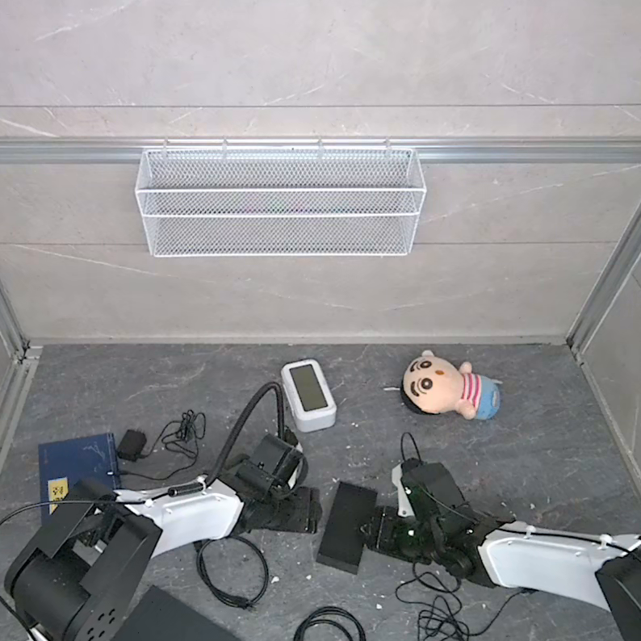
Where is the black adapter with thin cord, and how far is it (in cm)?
(183, 437), 107.3 cm
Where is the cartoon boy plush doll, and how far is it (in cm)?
(430, 384), 105.7 cm
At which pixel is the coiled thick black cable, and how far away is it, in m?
(329, 613), 0.872 m
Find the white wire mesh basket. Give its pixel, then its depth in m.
(184, 210), 0.904 m
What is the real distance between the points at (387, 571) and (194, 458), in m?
0.382
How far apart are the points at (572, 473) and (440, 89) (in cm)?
67.7
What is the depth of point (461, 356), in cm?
122.5
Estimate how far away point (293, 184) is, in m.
1.003
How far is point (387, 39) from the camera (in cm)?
82.6
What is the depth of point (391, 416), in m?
1.117
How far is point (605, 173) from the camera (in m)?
0.986
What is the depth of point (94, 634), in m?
0.509
